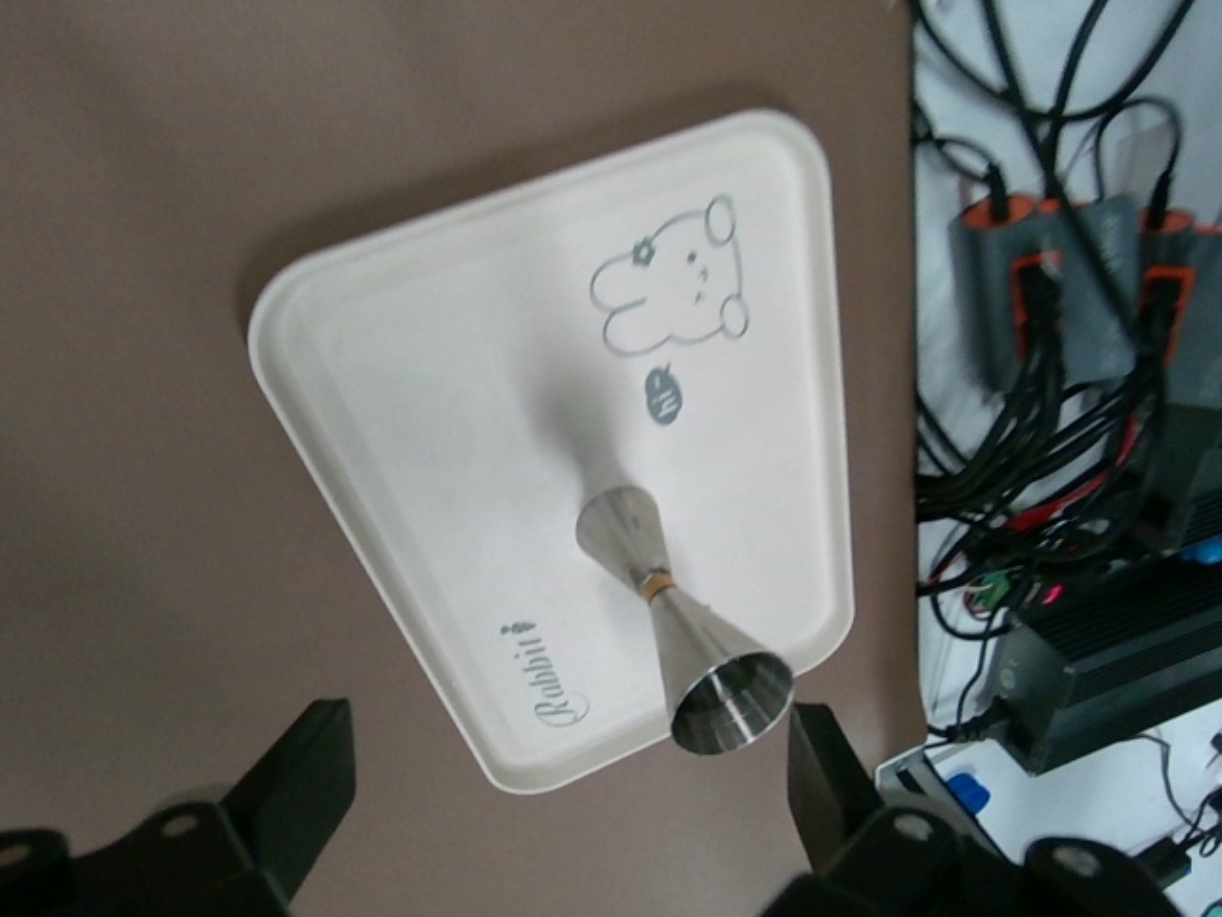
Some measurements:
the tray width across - 222 mm
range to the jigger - 262 mm
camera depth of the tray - 279 mm
